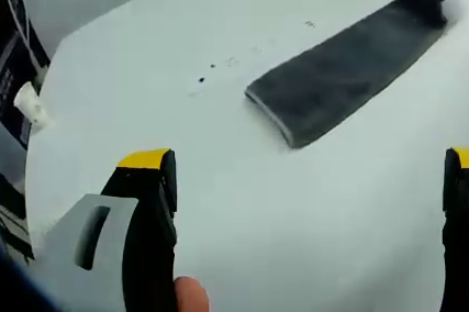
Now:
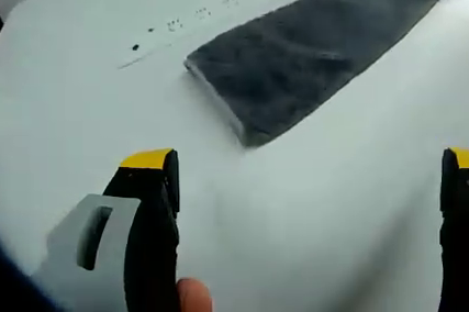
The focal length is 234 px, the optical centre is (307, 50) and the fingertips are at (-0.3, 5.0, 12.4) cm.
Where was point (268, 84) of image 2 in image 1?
[308, 104]
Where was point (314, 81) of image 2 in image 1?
[341, 102]
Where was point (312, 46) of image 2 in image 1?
[340, 75]
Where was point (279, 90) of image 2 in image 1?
[316, 108]
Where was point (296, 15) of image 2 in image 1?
[328, 51]
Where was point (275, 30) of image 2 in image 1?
[312, 63]
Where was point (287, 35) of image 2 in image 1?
[321, 67]
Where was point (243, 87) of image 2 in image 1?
[290, 107]
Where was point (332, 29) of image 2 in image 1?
[356, 60]
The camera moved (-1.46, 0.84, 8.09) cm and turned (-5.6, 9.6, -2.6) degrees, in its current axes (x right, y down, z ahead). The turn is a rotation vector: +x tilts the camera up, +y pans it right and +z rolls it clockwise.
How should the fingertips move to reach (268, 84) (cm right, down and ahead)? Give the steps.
In image 1: (308, 104)
Lens distortion: small
With the camera's turn undone = (308, 104) rotated by (5.6, -9.6, 2.6) degrees = (267, 80)
Shift in y = 80 - 84 = -4 px, too small to triangulate
Estimated depth ≈ 19.7 cm
Right of the camera = (x - centre x) * depth / focal length = (268 - 307) * 19.7 / 234 = -3.3 cm
Down from the camera = (y - centre y) * depth / focal length = (84 - 50) * 19.7 / 234 = 2.9 cm
From the fingertips = (right, down, depth) - fingertips = (-3.3, 2.9, 19.7) - (-0.3, 5.0, 12.4) = (-3.0, -2.1, 7.3) cm
Would the fingertips close on that exact spot? no
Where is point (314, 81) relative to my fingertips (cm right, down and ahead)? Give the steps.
In image 1: (341, 102)
Lens distortion: too large to triangulate
Estimated depth ≈ 21.0 cm
Right of the camera = (x - centre x) * depth / focal length = (314 - 307) * 21.0 / 234 = 0.6 cm
Down from the camera = (y - centre y) * depth / focal length = (81 - 50) * 21.0 / 234 = 2.8 cm
From the fingertips = (right, down, depth) - fingertips = (0.6, 2.8, 21.0) - (-0.3, 5.0, 12.4) = (0.9, -2.2, 8.6) cm
Would the fingertips close on that exact spot? no
